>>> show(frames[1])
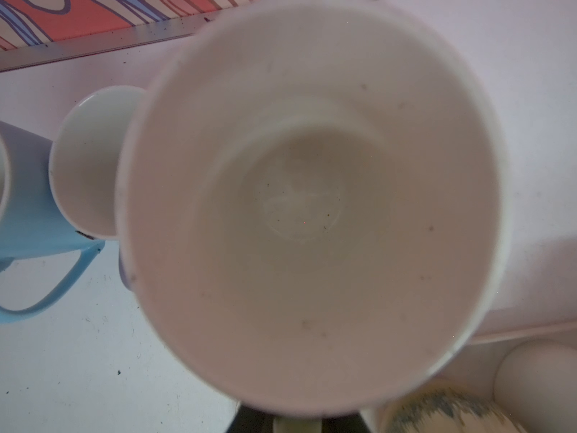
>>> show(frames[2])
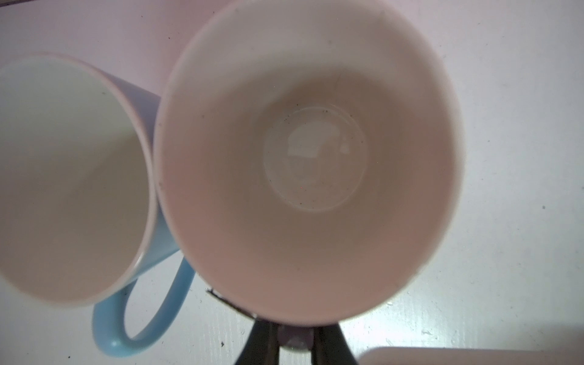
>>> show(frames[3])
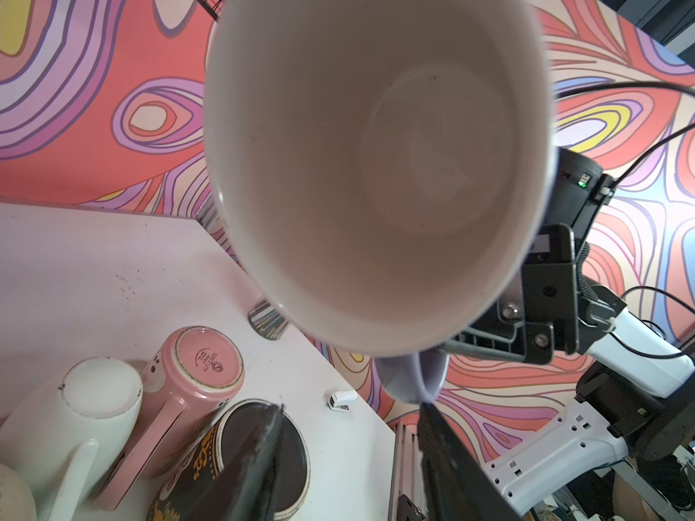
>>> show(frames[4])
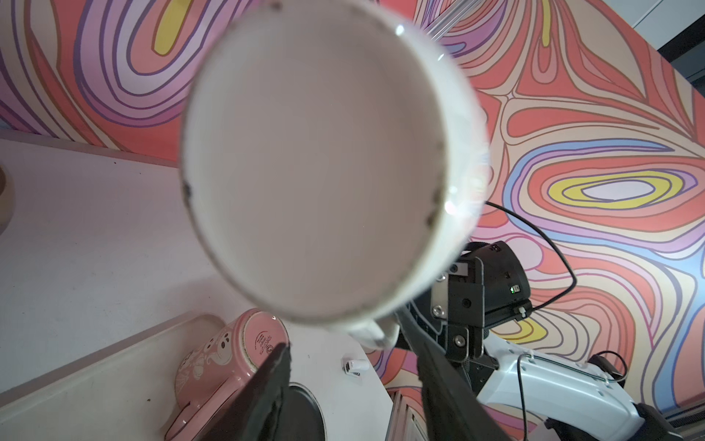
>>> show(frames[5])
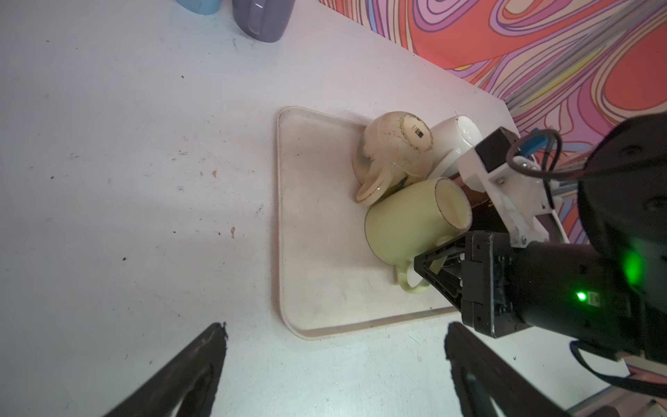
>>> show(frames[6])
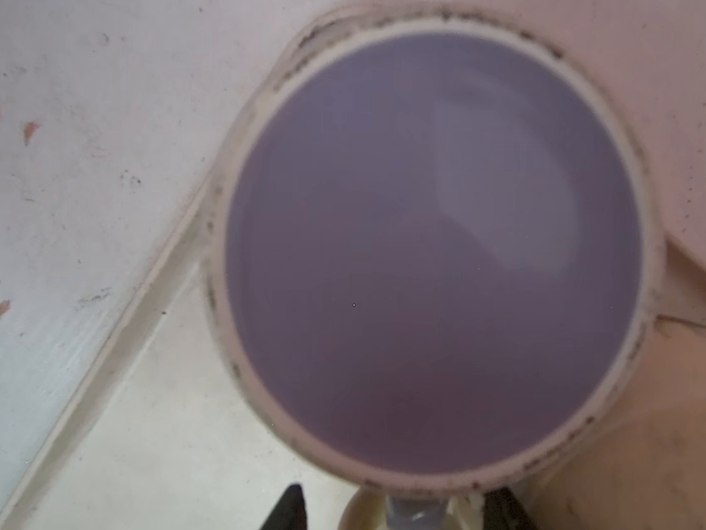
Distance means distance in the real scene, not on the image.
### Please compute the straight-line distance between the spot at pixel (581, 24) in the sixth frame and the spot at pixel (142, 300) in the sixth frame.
About 18.0 centimetres.

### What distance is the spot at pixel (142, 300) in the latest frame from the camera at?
About 16.1 centimetres.

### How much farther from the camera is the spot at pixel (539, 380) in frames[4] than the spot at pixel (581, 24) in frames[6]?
13.0 centimetres.

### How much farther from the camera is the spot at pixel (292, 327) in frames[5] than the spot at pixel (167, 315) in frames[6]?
5.7 centimetres.

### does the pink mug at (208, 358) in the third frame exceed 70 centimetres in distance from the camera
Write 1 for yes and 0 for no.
0

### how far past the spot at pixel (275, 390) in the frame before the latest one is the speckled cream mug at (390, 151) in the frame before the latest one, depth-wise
About 7.3 centimetres.

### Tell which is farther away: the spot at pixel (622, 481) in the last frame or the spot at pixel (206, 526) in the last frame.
The spot at pixel (206, 526) in the last frame.

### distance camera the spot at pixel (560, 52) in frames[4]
About 59.4 centimetres.

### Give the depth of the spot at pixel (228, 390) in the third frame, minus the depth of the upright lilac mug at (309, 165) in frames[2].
14.2 centimetres.

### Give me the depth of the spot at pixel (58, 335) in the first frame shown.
About 23.5 centimetres.

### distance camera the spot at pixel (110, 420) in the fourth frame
About 24.8 centimetres.

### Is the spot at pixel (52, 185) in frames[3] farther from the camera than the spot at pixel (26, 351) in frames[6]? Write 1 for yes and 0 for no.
1

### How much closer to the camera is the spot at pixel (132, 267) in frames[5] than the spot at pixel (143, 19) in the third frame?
23.8 centimetres.

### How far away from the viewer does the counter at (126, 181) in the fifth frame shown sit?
About 21.2 centimetres.

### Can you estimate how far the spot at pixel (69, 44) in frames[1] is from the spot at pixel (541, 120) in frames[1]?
About 48.3 centimetres.

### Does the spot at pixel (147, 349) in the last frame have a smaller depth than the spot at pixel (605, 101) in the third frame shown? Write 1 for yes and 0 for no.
1

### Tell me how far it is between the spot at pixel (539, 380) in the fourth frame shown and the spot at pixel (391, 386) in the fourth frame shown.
About 56.4 centimetres.

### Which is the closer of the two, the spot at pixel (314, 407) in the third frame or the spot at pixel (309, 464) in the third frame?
The spot at pixel (309, 464) in the third frame.

